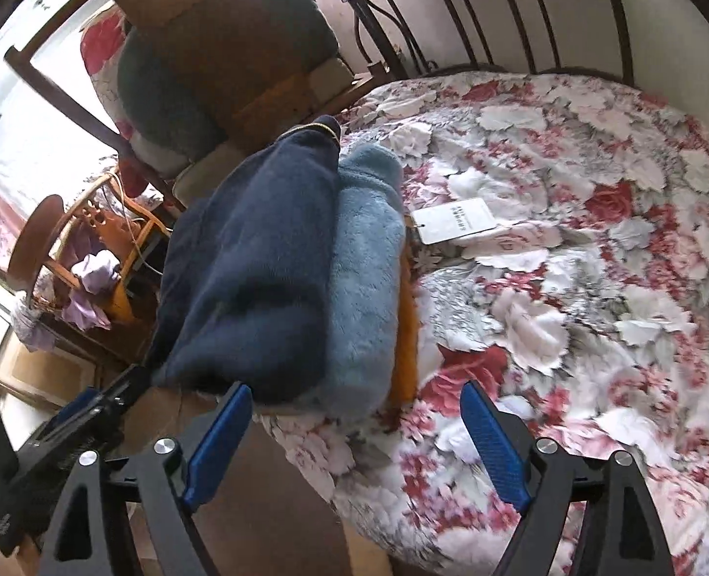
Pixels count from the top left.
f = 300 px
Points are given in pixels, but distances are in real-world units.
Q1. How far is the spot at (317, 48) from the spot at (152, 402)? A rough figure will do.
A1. approximately 55 inches

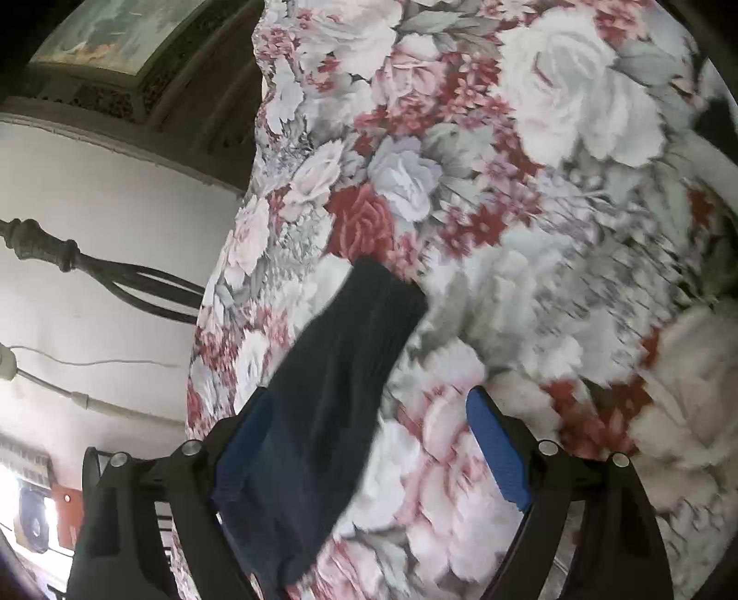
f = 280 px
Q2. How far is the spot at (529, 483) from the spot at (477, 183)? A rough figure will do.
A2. approximately 5 inches

